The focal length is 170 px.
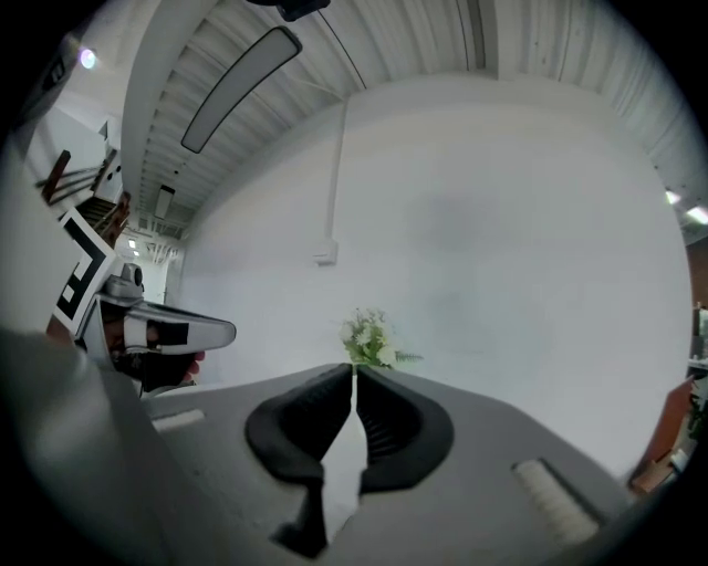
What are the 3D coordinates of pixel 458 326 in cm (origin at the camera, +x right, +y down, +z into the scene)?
(28.1, 12.2, 41.1)

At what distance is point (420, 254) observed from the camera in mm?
486

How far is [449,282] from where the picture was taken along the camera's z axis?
439 mm

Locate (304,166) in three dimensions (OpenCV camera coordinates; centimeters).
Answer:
(-29.3, -65.6, 80.7)

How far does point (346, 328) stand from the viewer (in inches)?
15.00

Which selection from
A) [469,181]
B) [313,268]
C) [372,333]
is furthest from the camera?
[313,268]

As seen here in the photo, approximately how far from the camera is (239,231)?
1009 mm

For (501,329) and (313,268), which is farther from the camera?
(313,268)

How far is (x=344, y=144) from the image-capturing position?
27.82 inches

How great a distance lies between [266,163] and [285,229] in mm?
801

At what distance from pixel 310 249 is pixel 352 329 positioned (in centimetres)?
43.5

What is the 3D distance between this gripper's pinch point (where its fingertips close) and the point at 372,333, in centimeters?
25.1

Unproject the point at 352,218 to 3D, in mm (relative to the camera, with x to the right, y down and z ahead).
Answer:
(-17, -246, 614)

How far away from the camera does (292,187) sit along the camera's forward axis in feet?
2.674

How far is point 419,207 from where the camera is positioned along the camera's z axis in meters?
0.507

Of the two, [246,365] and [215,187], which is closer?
[246,365]

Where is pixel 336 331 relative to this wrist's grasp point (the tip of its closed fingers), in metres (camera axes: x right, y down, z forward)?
(-0.063, 0.118, 0.463)

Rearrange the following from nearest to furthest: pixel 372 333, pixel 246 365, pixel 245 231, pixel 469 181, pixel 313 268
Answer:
pixel 372 333 → pixel 469 181 → pixel 313 268 → pixel 246 365 → pixel 245 231

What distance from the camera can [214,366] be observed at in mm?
983

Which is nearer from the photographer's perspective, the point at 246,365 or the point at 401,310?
the point at 401,310

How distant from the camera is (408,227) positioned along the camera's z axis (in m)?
0.515

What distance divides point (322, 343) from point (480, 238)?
628mm

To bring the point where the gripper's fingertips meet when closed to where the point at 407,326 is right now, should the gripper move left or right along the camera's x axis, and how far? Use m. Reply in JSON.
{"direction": "right", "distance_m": 0.157}

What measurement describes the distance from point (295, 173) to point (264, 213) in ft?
0.995

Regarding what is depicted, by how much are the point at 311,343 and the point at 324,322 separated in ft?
0.345

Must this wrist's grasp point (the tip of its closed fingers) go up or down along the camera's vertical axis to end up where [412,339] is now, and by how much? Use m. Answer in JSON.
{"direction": "down", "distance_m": 0.115}

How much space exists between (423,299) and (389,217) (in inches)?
11.69
